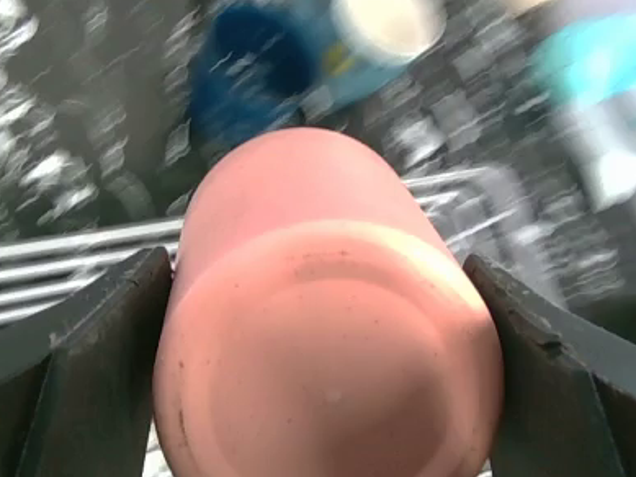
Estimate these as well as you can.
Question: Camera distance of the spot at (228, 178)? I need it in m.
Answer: 0.148

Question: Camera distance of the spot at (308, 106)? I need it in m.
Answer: 0.544

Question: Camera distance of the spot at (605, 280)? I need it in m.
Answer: 0.618

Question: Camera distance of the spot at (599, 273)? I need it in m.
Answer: 0.619

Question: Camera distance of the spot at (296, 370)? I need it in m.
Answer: 0.106

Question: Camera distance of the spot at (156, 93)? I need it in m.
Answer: 0.492

